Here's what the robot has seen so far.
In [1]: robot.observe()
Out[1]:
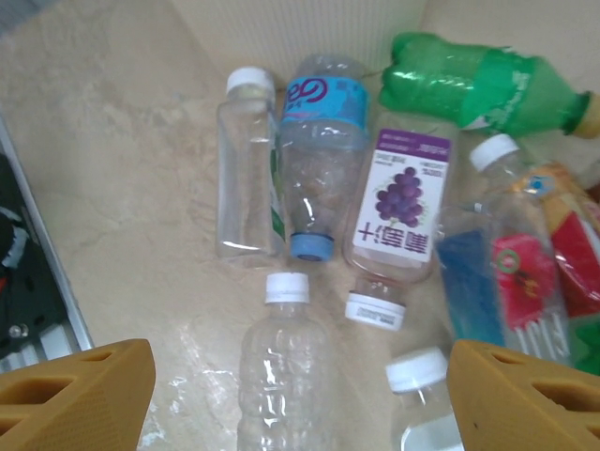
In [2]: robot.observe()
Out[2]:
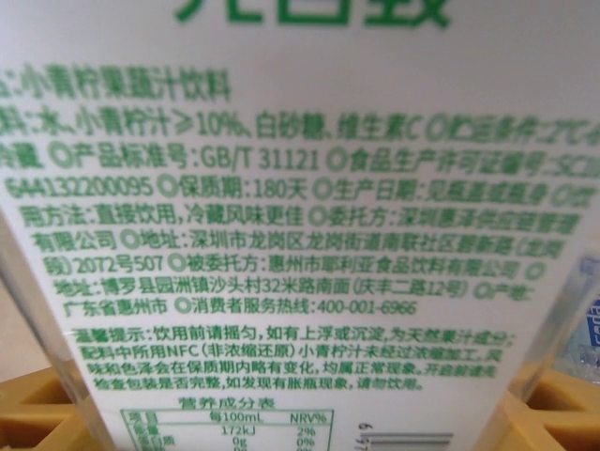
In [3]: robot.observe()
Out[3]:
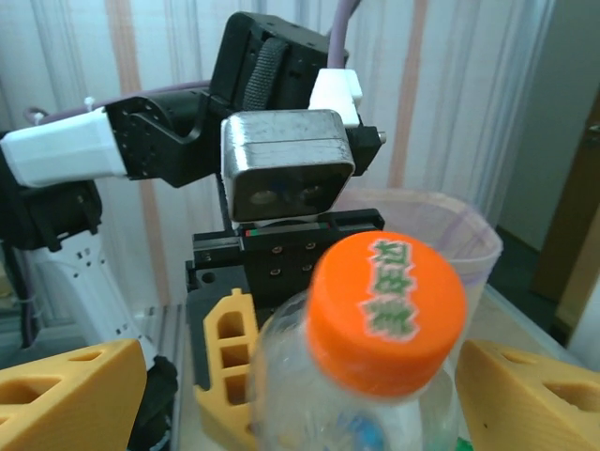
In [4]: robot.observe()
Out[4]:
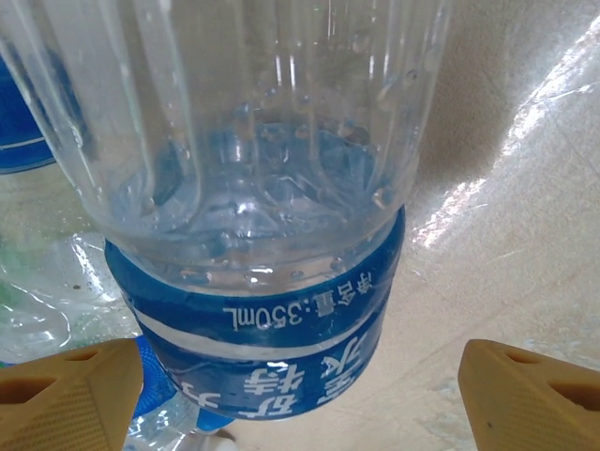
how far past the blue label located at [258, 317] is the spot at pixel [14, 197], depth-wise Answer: Roughly 79 millimetres.
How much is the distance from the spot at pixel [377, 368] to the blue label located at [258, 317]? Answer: Roughly 131 millimetres.
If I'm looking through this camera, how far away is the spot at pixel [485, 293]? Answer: Roughly 132 millimetres.
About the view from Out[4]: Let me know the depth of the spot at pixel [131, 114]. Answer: Roughly 88 millimetres.
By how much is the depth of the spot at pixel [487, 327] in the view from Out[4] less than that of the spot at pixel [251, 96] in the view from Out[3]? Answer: 66 millimetres.
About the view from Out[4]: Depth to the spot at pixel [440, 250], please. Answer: Roughly 123 millimetres.
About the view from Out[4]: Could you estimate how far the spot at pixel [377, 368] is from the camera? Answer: Roughly 177 millimetres.
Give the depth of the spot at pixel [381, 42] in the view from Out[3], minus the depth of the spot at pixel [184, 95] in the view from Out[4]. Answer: 607 millimetres.
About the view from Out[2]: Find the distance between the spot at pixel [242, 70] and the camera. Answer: Roughly 30 millimetres.
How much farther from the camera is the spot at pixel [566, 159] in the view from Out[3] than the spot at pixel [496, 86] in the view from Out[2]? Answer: 2274 millimetres.
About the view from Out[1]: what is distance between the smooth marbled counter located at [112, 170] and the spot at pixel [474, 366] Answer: Roughly 358 millimetres.
